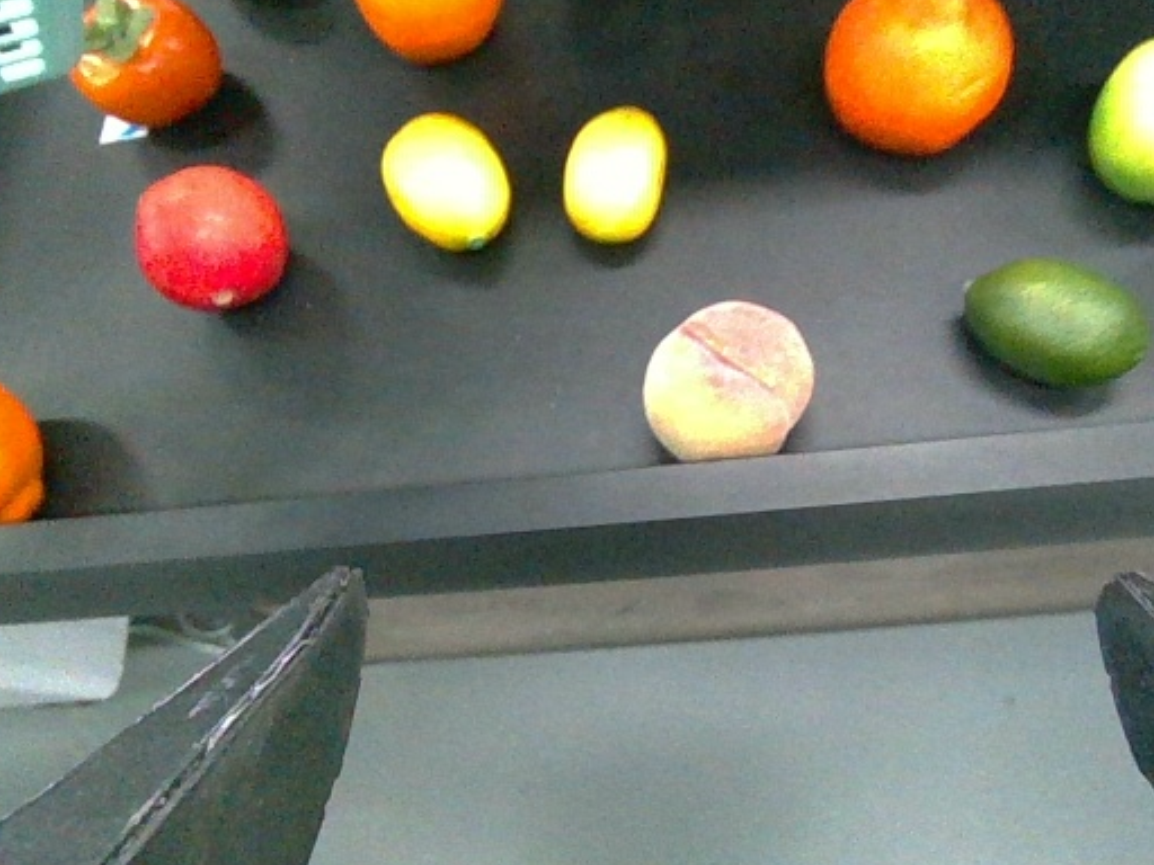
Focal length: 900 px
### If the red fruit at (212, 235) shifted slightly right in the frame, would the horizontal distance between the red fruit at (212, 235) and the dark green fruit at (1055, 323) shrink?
Yes.

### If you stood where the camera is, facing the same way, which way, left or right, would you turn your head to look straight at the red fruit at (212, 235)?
Left.

